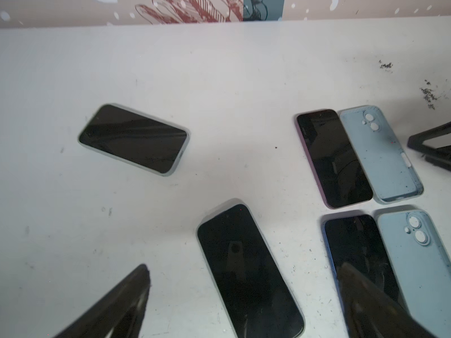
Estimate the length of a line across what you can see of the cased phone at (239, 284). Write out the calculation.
True size ≈ 7.0 cm
Edge pixels: (220, 294), (276, 266)
Size in the image = √((276 − 220)² + (294 − 266)²) = 63 px
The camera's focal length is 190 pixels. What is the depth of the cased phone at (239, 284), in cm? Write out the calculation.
Depth = focal length × true size ÷ size in the image = 190 × 7.0 ÷ 63 = 21.1 cm
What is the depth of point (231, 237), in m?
0.24
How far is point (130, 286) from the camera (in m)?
0.08
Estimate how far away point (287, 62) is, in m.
0.37
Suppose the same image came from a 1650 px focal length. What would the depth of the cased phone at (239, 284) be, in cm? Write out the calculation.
Depth = focal length × true size ÷ size in the image = 1650 × 7.0 ÷ 63 = 183.3 cm
